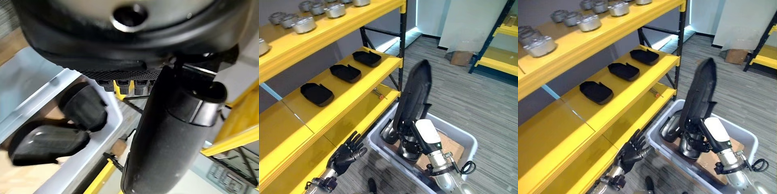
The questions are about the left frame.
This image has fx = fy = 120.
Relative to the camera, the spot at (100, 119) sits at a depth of 56.7 cm.
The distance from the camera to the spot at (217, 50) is 5.1 cm.
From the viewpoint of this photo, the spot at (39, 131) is 37.1 cm away.
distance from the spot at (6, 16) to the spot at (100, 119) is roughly 54.4 cm
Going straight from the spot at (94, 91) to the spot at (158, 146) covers 41.8 cm.
